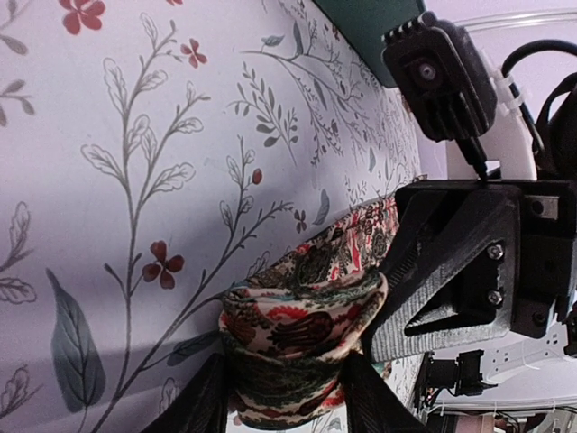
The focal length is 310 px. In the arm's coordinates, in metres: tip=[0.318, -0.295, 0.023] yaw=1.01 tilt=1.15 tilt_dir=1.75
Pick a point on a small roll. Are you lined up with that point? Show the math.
Small roll: pixel (297, 325)
Where the gripper would land if lowered vertically: (286, 367)
Offset right in the picture ≈ -0.013 m (measured in the arm's xy plane; from this camera angle, the point appears right of the landing spot)
Offset up in the picture ≈ 0.018 m
Picture right, in the arm's axes = (cos(yaw), sin(yaw)) = (cos(1.01), sin(1.01)) = (0.532, 0.847)
Picture up, in the arm's axes = (-sin(yaw), cos(yaw)) = (-0.847, 0.532)
Move = offset right × picture right + offset up × picture up = -0.013 × (0.532, 0.847) + 0.018 × (-0.847, 0.532) = (-0.022, -0.001) m
New position = tip + move = (0.318, -0.295) + (-0.022, -0.001) = (0.296, -0.296) m
Distance to move = √((-0.022)² + (-0.001)²) = 0.022 m
Lined up (within 0.02 m)? 0.022 ≥ 0.02, so no
